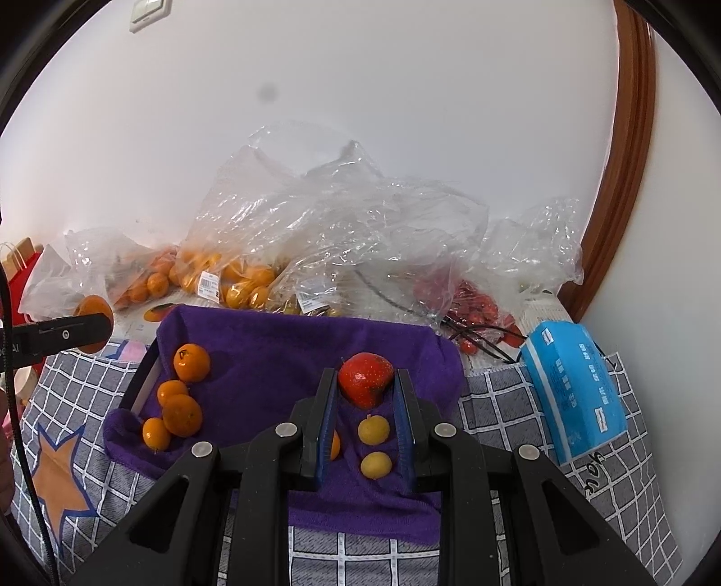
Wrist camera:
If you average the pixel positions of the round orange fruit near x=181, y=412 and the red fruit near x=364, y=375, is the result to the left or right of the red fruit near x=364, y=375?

Left

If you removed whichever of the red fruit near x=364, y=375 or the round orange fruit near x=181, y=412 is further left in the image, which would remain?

The red fruit

